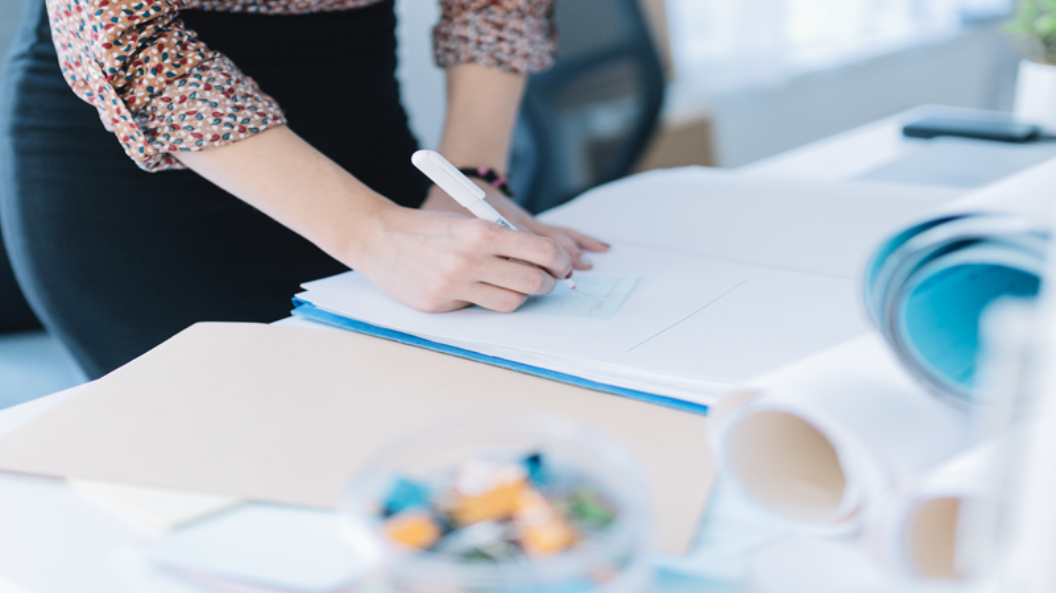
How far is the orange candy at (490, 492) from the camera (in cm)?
37.6
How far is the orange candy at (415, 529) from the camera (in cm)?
35.3
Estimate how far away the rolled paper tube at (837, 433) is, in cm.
42.5
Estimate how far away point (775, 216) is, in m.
0.892
